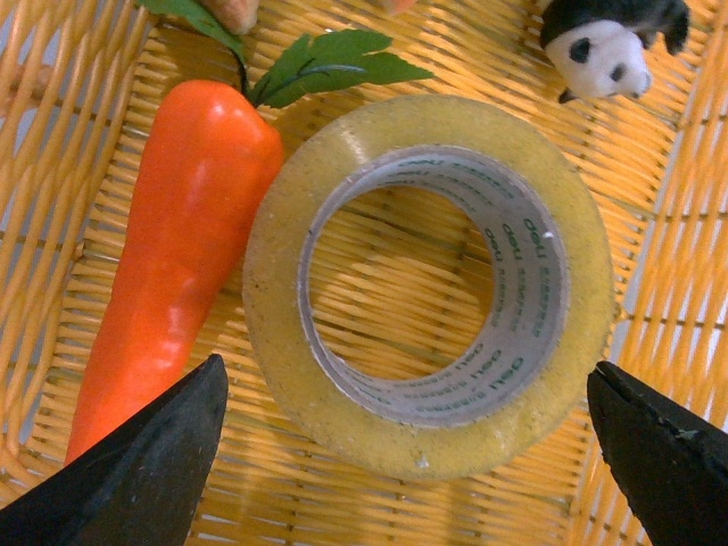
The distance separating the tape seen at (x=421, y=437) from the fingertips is 35 mm.
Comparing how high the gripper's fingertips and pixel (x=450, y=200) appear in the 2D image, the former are lower.
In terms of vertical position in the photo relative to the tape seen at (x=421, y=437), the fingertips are further up.
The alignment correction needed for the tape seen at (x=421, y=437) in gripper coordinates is 7 mm to the right and 32 mm down.
